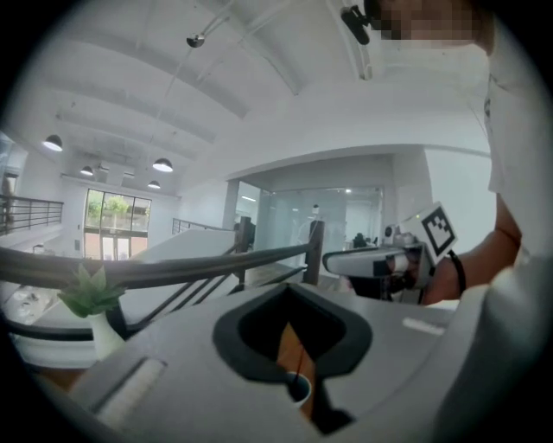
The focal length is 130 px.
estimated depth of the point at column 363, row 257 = 15.1 cm
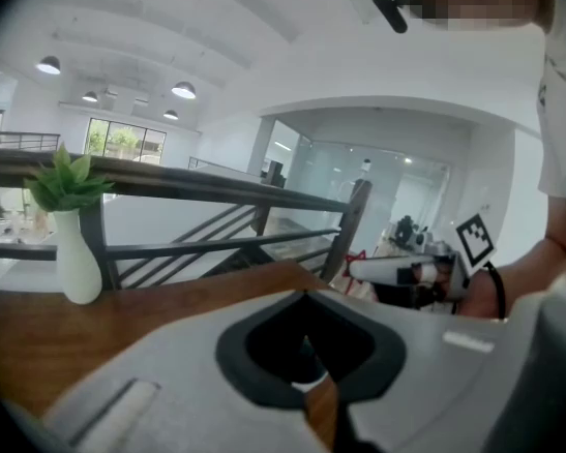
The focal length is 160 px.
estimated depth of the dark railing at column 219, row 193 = 45.7 cm
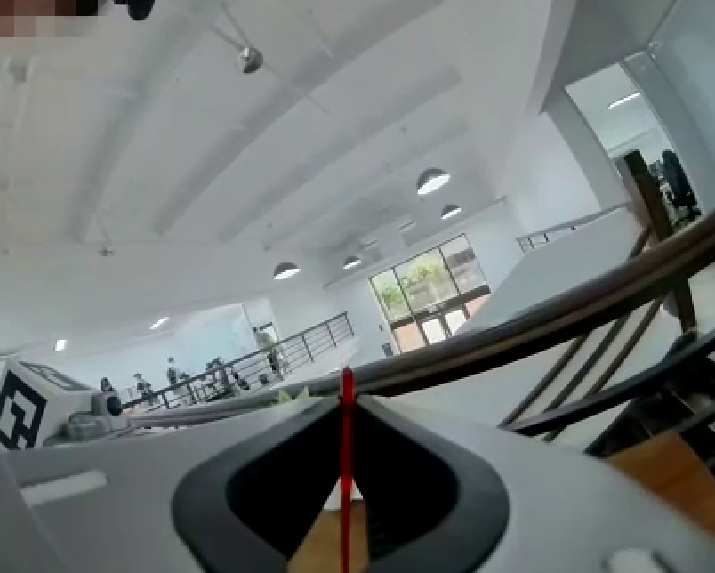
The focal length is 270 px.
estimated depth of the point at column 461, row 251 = 661.0 cm
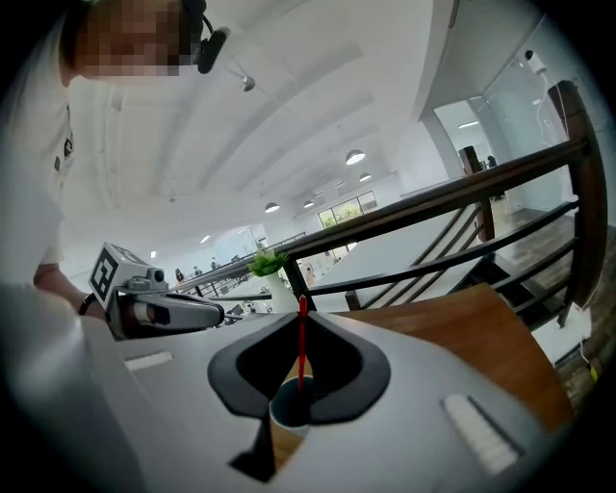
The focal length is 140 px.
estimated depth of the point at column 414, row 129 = 221.5 cm
